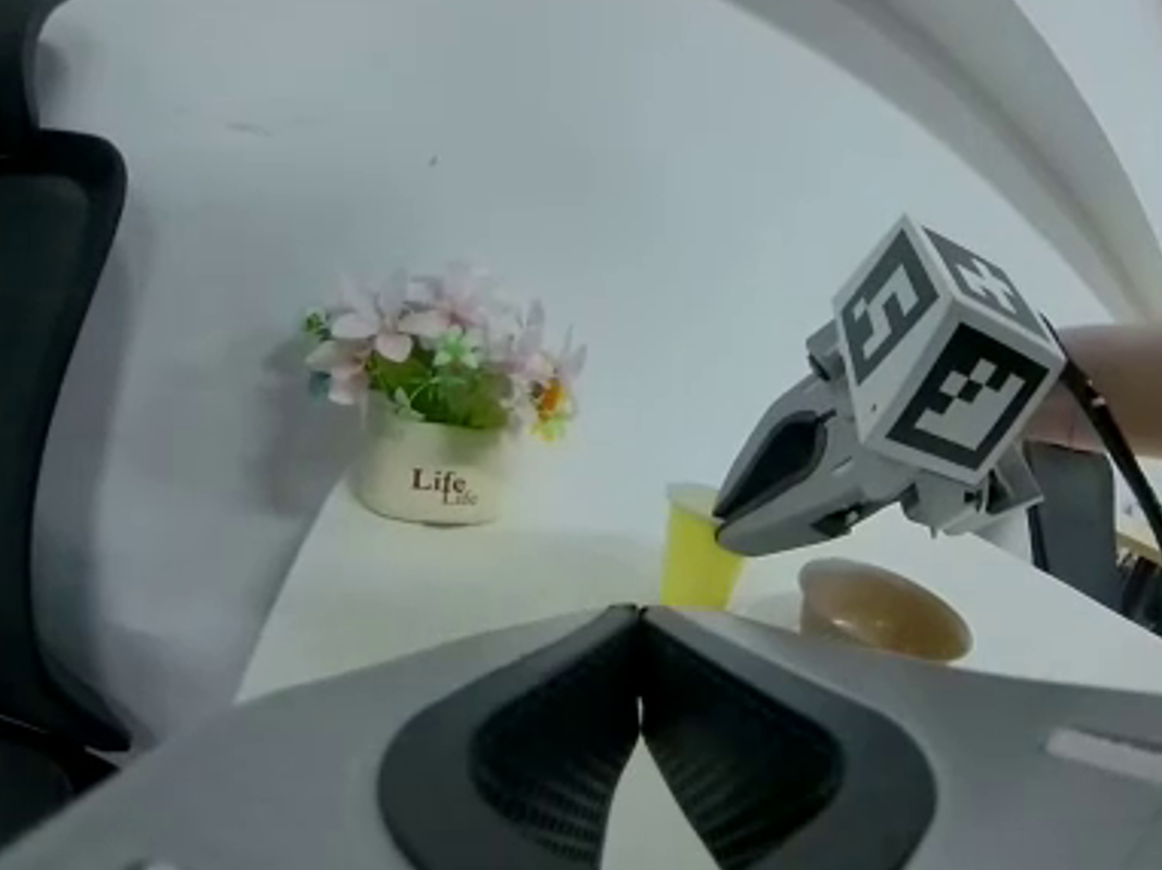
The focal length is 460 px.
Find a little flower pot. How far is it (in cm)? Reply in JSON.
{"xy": [442, 476], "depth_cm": 32.3}
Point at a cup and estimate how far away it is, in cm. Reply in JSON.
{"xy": [701, 573], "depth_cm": 27.9}
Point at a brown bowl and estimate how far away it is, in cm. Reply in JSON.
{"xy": [923, 634], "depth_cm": 24.2}
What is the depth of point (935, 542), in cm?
50.3
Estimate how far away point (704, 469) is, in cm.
55.4
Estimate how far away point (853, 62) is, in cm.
49.6
